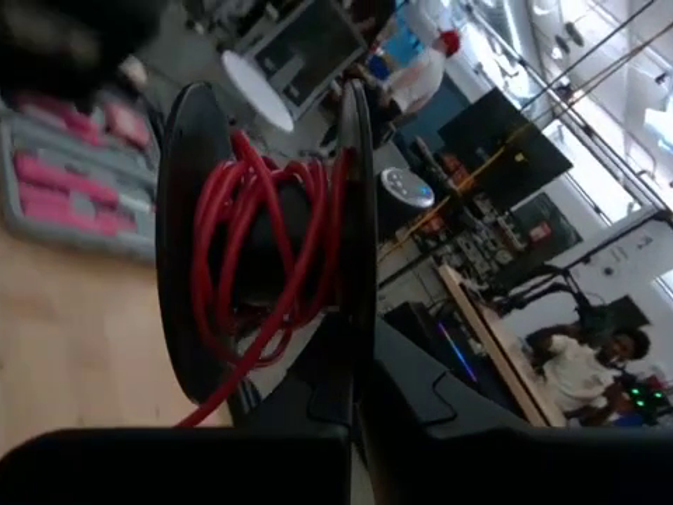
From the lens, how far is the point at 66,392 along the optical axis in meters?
0.33

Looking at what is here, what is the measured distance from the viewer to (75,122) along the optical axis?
0.49 metres

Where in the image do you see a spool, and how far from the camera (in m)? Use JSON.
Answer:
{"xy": [264, 253], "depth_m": 0.109}

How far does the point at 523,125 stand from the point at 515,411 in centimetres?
141.9

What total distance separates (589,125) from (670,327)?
1978 millimetres

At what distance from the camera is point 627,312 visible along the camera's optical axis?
3.89m

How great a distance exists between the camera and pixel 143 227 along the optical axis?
48.5cm

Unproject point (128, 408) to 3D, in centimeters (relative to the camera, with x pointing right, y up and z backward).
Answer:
(-17.3, -13.0, -36.5)

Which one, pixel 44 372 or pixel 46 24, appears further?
pixel 44 372

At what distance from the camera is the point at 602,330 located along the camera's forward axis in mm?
2921

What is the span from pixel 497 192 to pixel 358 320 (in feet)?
8.48

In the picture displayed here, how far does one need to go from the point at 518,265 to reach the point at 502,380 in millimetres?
2676

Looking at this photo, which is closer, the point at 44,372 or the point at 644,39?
the point at 44,372

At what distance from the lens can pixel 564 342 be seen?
3.04m

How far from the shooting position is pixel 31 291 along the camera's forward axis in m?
0.35

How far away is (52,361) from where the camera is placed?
1.096 feet

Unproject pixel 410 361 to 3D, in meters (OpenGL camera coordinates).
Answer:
(0.012, -0.018, -0.078)

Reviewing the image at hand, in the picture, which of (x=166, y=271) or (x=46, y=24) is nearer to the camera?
(x=166, y=271)
